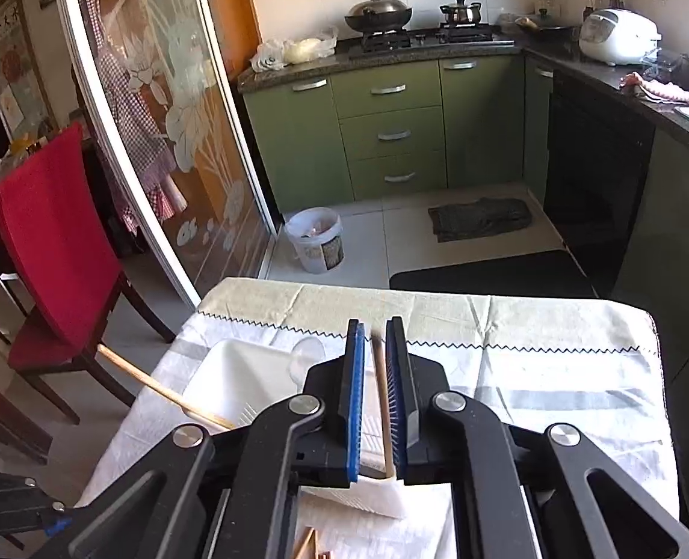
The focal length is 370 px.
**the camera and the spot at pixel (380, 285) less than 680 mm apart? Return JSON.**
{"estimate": false}

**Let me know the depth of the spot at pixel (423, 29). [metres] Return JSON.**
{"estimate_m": 1.607}

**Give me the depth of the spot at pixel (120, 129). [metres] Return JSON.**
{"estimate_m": 0.736}

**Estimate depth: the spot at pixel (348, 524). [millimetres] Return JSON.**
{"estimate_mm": 272}

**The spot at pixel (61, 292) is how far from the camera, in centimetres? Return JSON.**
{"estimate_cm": 85.3}

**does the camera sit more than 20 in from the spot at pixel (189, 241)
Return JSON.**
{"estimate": true}

